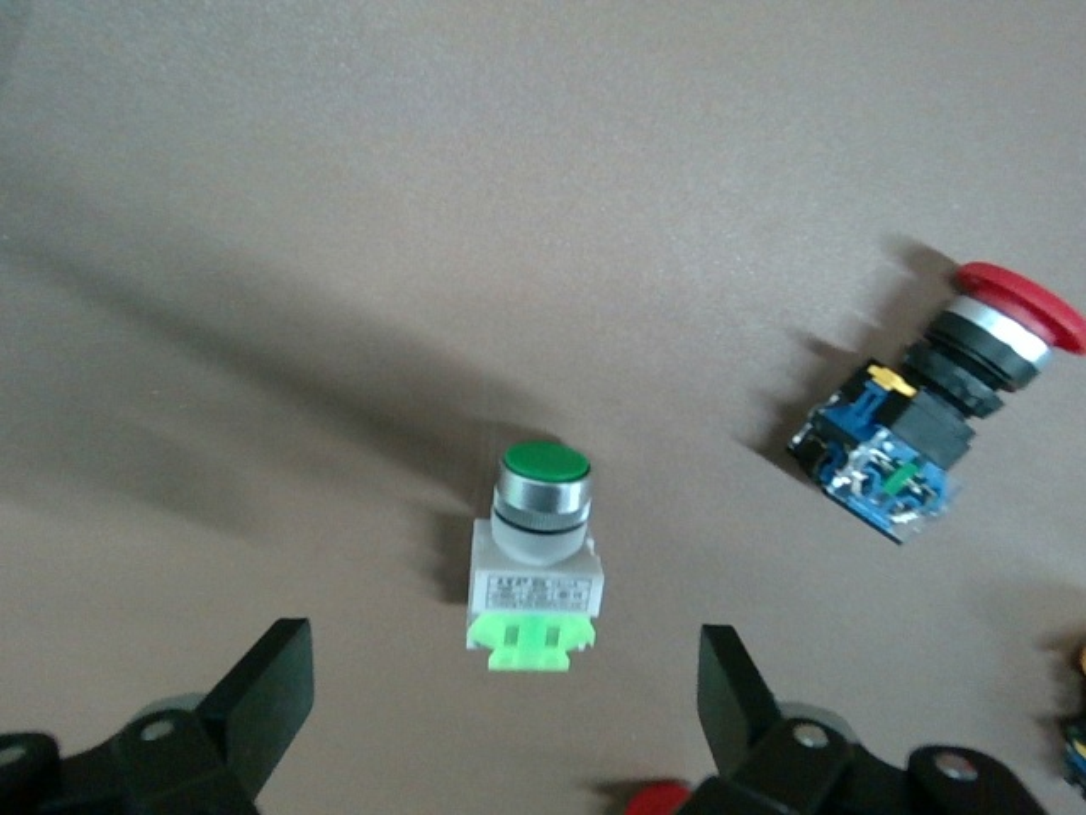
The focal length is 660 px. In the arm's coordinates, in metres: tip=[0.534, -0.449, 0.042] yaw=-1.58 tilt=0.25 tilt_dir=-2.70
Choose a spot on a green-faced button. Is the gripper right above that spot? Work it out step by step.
Green-faced button: at (535, 552)
Spot straight below the gripper: (503, 615)
Error right in the picture ≈ 0.009 m
Error up in the picture ≈ 0.018 m
Picture right, in the arm's axes = (cos(yaw), sin(yaw)) = (cos(-1.58), sin(-1.58)) = (-0.009, -1.000)
Picture up, in the arm's axes = (-sin(yaw), cos(yaw)) = (1.000, -0.009)
Move = error right × picture right + error up × picture up = 0.009 × (-0.009, -1.000) + 0.018 × (1.000, -0.009) = (0.018, -0.009) m
Target = tip + move = (0.534, -0.449) + (0.018, -0.009) = (0.552, -0.458) m
Length of the move = √(0.018² + (-0.009)²) = 0.02012 m
Lined up (within 0.02 m)? 0.02012 ≥ 0.02, so no
